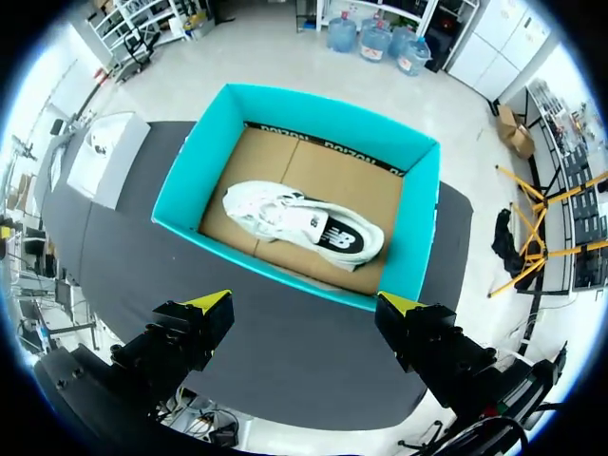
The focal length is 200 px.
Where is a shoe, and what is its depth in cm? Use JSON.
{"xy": [271, 211], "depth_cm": 31.3}
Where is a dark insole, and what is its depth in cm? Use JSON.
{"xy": [340, 237], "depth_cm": 34.0}
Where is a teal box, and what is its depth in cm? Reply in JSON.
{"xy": [362, 130], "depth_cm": 32.5}
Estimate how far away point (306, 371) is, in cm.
34.3
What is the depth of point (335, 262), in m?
0.349
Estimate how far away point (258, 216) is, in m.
0.309
